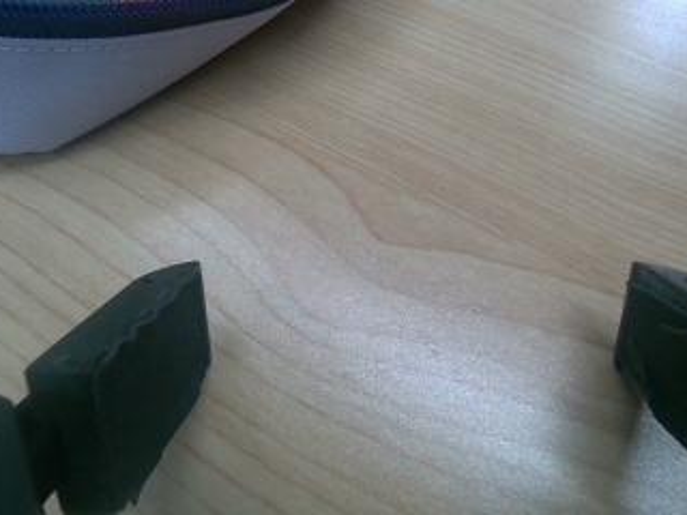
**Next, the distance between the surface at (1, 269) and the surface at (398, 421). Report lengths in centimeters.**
9.9 centimeters.

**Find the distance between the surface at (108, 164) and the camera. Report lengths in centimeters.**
12.8 centimeters.

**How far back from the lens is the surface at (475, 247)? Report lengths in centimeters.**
11.0 centimeters.

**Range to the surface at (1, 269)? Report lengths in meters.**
0.114 meters.

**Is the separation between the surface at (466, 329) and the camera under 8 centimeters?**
No.

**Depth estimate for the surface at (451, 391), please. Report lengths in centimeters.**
9.5 centimeters.

